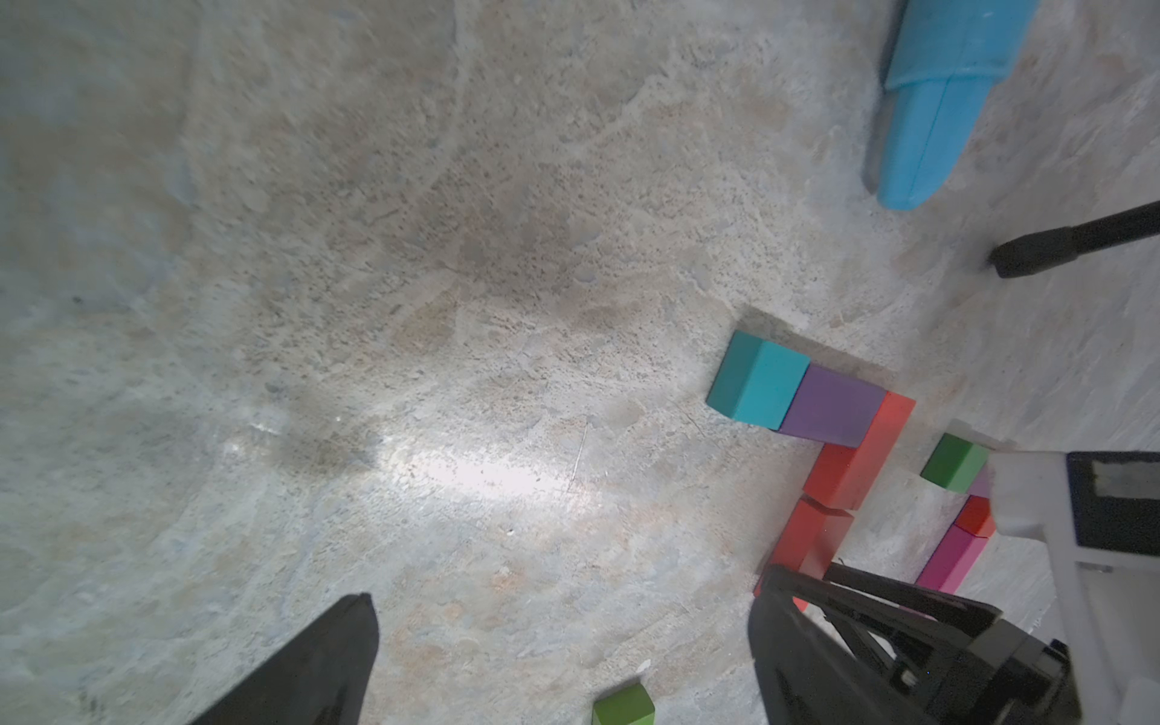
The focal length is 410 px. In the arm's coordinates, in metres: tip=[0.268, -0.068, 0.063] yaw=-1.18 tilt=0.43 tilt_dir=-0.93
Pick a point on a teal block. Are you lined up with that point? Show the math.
Teal block: at (756, 379)
Going straight down, the gripper lands at: (504, 484)
Offset right in the image ≈ 0.091 m
Offset up in the image ≈ 0.027 m
Image right, in the arm's axes = (cos(yaw), sin(yaw)) = (cos(-1.18), sin(-1.18)) = (0.381, -0.925)
Image up, in the arm's axes = (-sin(yaw), cos(yaw)) = (0.925, 0.381)
Move = offset right · image right + offset up · image up = 0.091 · (0.381, -0.925) + 0.027 · (0.925, 0.381) = (0.060, -0.074) m
Target = tip + move = (0.268, -0.068) + (0.060, -0.074) = (0.328, -0.142) m
Length of the move = √(0.060² + (-0.074)²) = 0.095 m
Lined up (within 0.02 m)? 0.095 ≥ 0.02, so no
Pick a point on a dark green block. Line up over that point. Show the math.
Dark green block: at (953, 460)
Going straight down, the gripper lands at: (504, 484)
Offset right in the image ≈ 0.271 m
Offset up in the image ≈ -0.050 m (measured in the arm's xy plane; from this camera angle, the point appears above the landing spot)
Image right, in the arm's axes = (cos(yaw), sin(yaw)) = (cos(-1.18), sin(-1.18)) = (0.381, -0.925)
Image up, in the arm's axes = (-sin(yaw), cos(yaw)) = (0.925, 0.381)
Move = offset right · image right + offset up · image up = 0.271 · (0.381, -0.925) + (-0.050) · (0.925, 0.381) = (0.057, -0.270) m
Target = tip + move = (0.268, -0.068) + (0.057, -0.270) = (0.325, -0.338) m
Length of the move = √(0.057² + (-0.270)²) = 0.276 m
Lined up already (within 0.02 m)? 0.276 ≥ 0.02, so no
